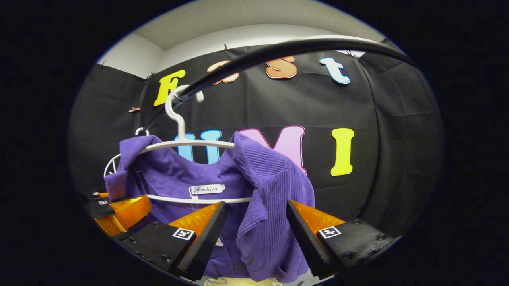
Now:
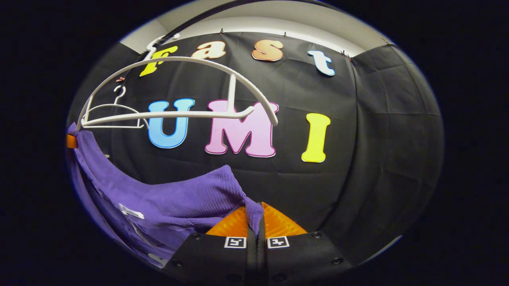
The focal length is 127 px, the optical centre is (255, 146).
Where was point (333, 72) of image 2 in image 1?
[348, 79]
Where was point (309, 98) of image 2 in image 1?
[331, 113]
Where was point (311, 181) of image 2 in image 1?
[341, 193]
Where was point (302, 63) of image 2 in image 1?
[317, 75]
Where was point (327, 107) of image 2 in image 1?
[349, 119]
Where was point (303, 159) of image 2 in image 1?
[332, 173]
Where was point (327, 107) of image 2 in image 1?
[349, 118]
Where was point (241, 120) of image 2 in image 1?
[272, 147]
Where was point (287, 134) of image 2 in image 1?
[315, 154]
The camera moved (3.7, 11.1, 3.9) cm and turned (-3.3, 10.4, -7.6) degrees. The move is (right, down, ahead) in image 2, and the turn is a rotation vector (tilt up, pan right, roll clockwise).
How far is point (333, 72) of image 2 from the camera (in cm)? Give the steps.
Same point in image 1: (348, 79)
Lens distortion: too large to triangulate
Depth ≈ 63.0 cm
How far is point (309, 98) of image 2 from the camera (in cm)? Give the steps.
Same point in image 1: (331, 113)
Lens distortion: too large to triangulate
Depth ≈ 62.7 cm
